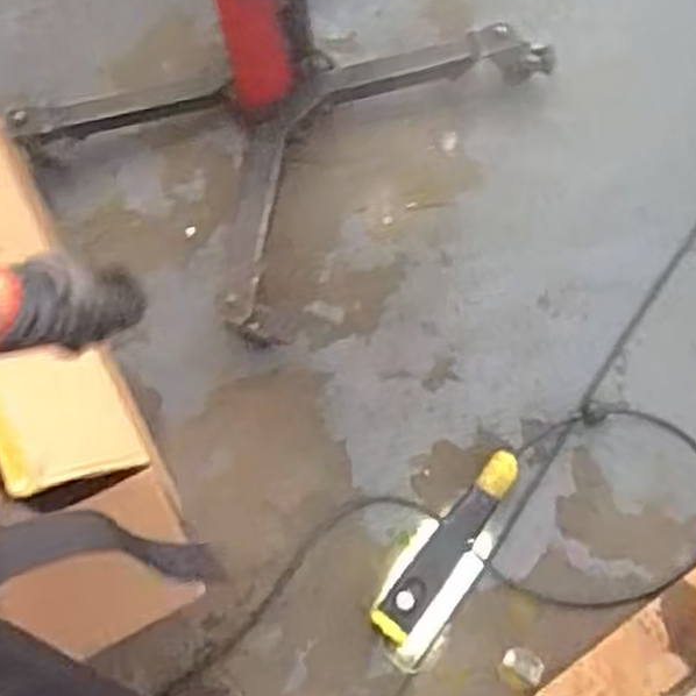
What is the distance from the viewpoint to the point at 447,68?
5.734ft

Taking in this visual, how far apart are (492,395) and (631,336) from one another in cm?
26.4

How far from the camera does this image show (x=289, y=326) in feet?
5.261

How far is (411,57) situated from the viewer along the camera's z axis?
68.70 inches

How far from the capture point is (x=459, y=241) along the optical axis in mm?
1690

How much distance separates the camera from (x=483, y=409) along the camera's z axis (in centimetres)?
157.3

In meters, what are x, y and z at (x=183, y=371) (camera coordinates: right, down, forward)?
(-0.287, 0.033, 1.622)

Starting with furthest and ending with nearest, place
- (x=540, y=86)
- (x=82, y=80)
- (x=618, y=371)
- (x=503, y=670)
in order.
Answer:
1. (x=82, y=80)
2. (x=540, y=86)
3. (x=618, y=371)
4. (x=503, y=670)

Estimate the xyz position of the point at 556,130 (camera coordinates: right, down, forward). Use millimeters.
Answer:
(401, -421, 1733)

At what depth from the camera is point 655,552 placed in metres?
1.492

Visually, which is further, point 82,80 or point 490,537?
point 82,80

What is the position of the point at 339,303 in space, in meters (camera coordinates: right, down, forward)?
(-0.016, -0.087, 1.643)

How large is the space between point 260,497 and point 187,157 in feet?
2.124

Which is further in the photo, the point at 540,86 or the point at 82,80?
the point at 82,80

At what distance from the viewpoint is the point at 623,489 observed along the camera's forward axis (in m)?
1.535

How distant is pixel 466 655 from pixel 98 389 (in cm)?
66.3

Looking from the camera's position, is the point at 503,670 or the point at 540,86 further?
the point at 540,86

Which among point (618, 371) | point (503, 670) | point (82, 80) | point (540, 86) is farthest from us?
point (82, 80)

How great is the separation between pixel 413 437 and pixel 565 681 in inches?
15.77

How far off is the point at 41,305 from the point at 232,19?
3.500ft

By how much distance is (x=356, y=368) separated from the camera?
62.73 inches

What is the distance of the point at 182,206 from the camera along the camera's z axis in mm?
1703

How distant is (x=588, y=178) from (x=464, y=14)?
49.2cm
